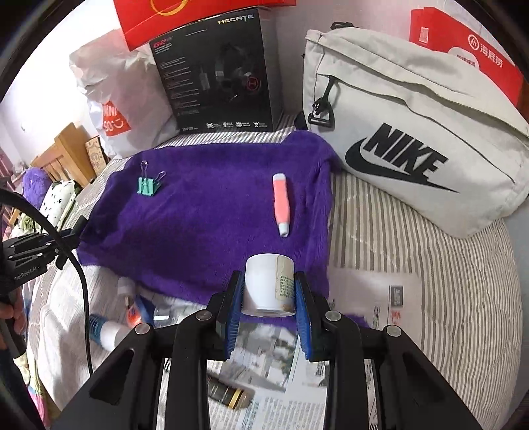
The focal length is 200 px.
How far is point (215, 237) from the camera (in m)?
0.223
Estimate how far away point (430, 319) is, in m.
0.141
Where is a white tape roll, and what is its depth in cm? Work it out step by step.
Position in the image: (268, 277)
Opposite edges: (245, 285), (293, 285)
Size in pixels = 293 - 245 = 48 px
Actual size ≈ 2.6 cm
Distance = focal length * actual size / size in pixels = 200 * 2.6 / 48 = 10.8 cm
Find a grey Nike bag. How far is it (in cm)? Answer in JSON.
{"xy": [412, 120], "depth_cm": 15.2}
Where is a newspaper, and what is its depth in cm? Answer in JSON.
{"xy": [287, 387], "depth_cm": 13.2}
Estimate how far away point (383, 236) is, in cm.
20.3
